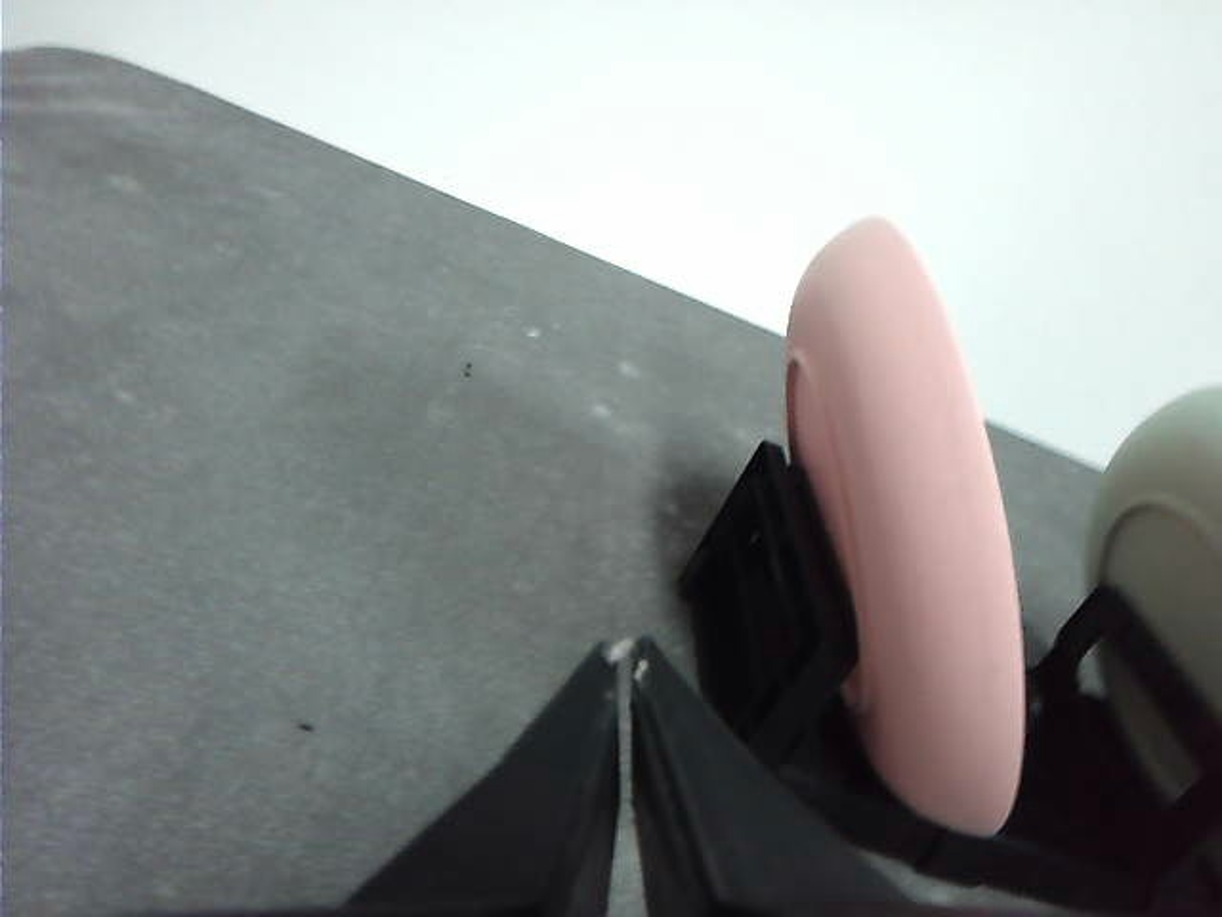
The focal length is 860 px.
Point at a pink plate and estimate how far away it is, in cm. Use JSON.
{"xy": [888, 440], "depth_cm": 21.6}
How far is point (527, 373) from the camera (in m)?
0.49
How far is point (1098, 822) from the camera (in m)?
0.34
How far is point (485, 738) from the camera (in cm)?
26.9
